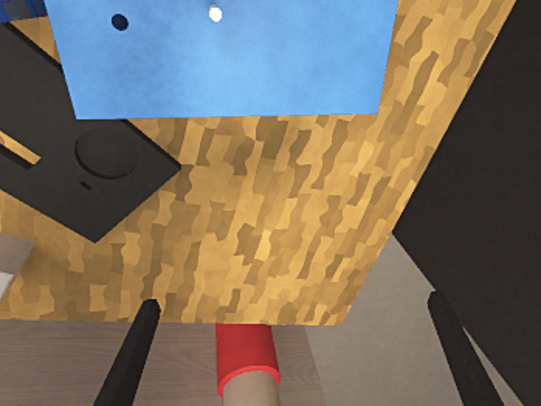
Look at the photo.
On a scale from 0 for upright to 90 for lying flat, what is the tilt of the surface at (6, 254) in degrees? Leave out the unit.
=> 0
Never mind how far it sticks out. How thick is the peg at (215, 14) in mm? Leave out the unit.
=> 5
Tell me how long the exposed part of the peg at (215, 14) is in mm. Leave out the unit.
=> 53
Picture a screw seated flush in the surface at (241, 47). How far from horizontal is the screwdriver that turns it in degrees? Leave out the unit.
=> 90
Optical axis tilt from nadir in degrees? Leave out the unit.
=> 35
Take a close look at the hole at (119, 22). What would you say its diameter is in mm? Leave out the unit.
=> 9
